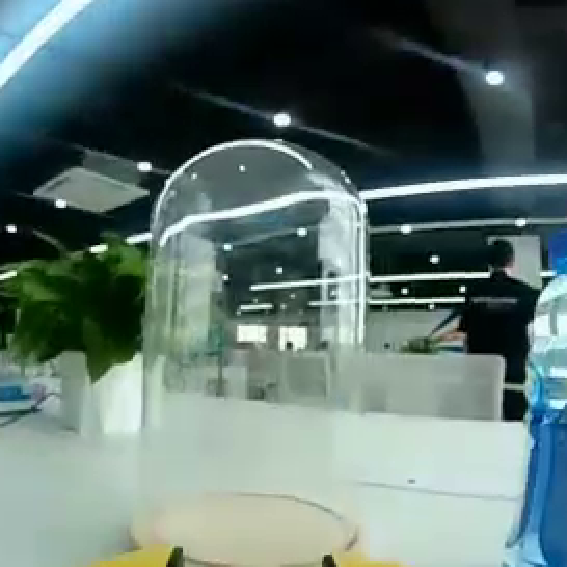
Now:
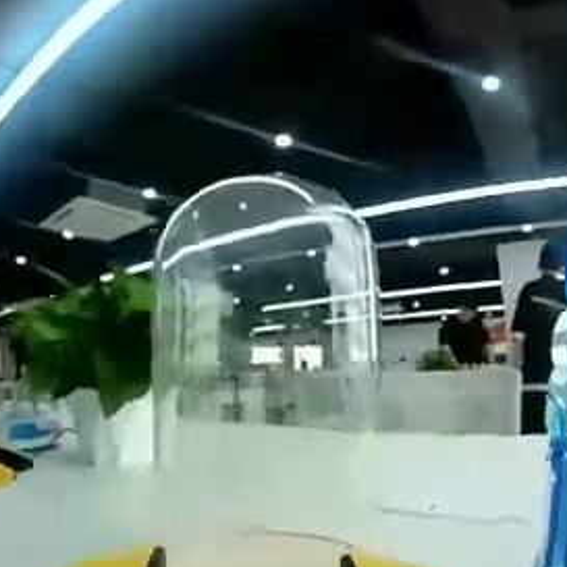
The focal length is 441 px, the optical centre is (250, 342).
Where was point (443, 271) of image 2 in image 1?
[433, 259]
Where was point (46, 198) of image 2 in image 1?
[41, 167]
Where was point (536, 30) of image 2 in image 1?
[543, 29]
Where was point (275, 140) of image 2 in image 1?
[274, 119]
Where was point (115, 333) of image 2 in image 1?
[105, 299]
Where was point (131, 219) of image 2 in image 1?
[126, 191]
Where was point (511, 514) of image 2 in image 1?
[491, 491]
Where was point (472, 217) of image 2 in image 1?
[467, 207]
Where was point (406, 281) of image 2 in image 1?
[396, 267]
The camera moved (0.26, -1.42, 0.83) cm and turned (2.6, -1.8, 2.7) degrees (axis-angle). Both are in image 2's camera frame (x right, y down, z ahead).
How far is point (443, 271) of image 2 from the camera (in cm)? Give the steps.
In image 1: (433, 259)
Lens distortion: too large to triangulate
Depth by eye ~ 504.6 cm
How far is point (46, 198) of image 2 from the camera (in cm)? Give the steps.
In image 1: (41, 167)
Lens distortion: too large to triangulate
Depth by eye ~ 375.5 cm
